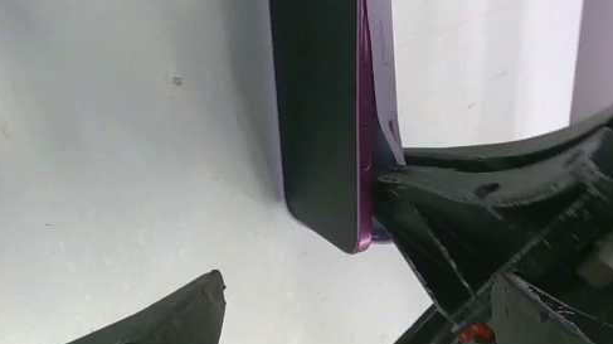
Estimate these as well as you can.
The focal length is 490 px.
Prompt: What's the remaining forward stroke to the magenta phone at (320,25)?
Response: About 0.101 m

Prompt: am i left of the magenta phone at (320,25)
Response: No

